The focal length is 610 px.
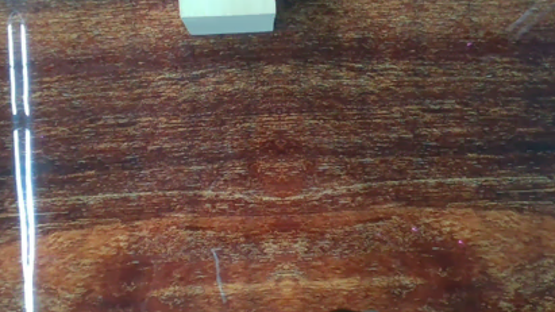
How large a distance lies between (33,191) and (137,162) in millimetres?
73

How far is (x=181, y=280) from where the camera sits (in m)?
0.417

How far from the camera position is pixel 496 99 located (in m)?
0.430

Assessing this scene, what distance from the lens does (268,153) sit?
42.1cm

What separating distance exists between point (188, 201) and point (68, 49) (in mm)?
133

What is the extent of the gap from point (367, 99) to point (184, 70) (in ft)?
0.422

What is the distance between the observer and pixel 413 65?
0.426 metres

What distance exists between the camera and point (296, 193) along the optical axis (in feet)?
1.386

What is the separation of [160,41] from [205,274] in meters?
0.164

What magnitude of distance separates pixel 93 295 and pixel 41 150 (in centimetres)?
10.5

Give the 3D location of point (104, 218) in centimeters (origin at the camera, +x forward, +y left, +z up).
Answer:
(41.4, 11.8, -4.3)

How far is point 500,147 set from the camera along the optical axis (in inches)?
16.94

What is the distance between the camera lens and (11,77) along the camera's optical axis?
40.9 centimetres

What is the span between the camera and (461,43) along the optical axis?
428 mm

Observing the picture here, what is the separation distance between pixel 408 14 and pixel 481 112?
0.085m

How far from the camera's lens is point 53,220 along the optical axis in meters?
0.412

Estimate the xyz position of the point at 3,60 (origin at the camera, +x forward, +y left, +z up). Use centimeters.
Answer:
(40.8, 18.6, 6.5)

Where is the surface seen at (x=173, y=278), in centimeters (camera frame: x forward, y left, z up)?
(41.7, 7.1, -8.4)
